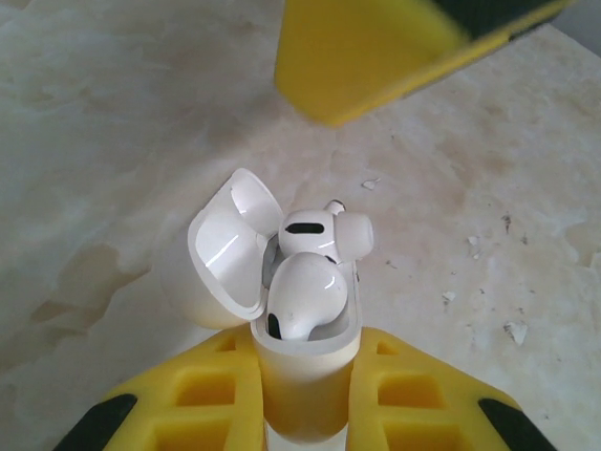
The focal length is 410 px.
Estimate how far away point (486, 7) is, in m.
0.063
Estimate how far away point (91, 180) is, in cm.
19.4
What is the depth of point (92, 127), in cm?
21.1
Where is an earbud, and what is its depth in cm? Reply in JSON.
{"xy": [308, 287], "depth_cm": 7.5}
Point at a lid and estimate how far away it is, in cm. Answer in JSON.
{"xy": [230, 235], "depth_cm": 8.7}
